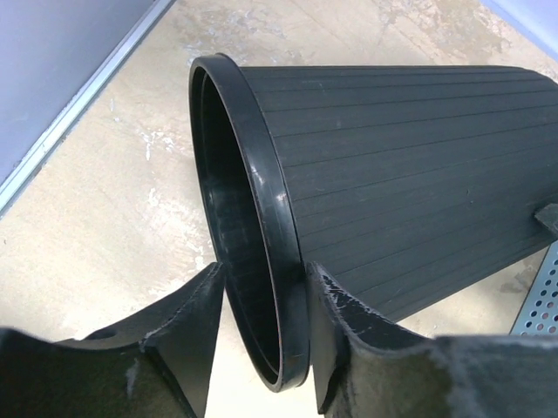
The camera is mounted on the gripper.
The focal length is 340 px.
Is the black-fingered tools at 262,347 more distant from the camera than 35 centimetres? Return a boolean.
False

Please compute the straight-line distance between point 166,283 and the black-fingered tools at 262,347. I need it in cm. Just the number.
16.4

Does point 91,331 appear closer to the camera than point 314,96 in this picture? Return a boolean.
False

